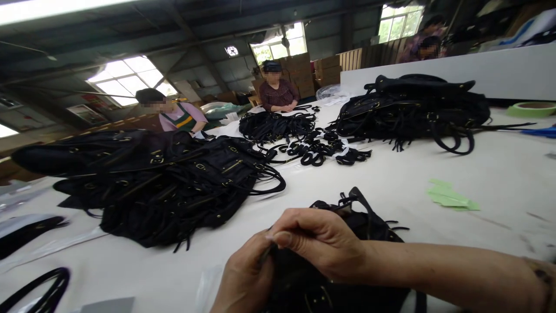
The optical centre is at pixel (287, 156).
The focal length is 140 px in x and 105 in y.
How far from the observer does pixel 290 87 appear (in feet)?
5.216

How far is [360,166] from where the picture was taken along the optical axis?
1.809ft

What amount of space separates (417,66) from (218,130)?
169.3cm

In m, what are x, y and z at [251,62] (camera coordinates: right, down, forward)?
(-1.430, -4.922, 5.362)

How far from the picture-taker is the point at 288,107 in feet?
5.008

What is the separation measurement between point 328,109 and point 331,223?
4.458 ft

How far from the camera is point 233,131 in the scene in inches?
44.39

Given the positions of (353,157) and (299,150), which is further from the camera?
(299,150)

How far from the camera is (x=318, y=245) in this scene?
134mm

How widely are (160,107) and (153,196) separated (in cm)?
140.1

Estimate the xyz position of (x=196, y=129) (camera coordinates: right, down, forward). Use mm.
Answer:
(-935, -371, 1396)

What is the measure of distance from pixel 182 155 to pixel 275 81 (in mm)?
1456

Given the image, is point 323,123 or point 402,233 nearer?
point 402,233

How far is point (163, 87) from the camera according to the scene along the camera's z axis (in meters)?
5.910

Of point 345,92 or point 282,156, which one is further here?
point 345,92

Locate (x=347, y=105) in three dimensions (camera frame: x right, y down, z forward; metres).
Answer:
(0.347, -0.386, 0.786)

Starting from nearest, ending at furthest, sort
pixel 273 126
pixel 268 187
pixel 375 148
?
pixel 268 187 → pixel 375 148 → pixel 273 126

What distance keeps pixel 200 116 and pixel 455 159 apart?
1887 millimetres

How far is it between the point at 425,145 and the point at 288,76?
4.362 meters

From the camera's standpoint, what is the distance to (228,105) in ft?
16.418

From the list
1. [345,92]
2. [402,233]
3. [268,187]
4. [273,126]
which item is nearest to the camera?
[402,233]

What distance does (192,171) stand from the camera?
0.483m

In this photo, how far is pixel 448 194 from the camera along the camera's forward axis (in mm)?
385
